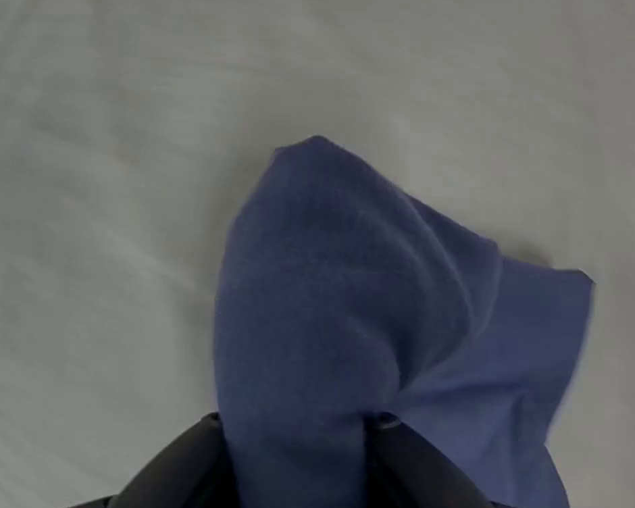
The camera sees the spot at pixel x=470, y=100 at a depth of 24 centimetres.
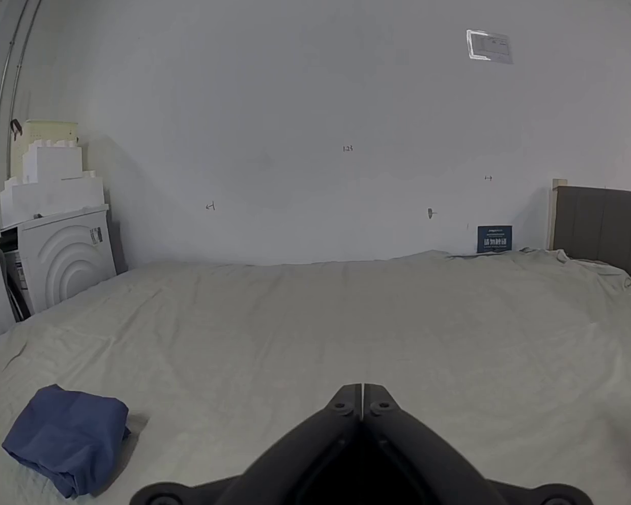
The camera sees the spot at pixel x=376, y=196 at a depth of 116 centimetres.
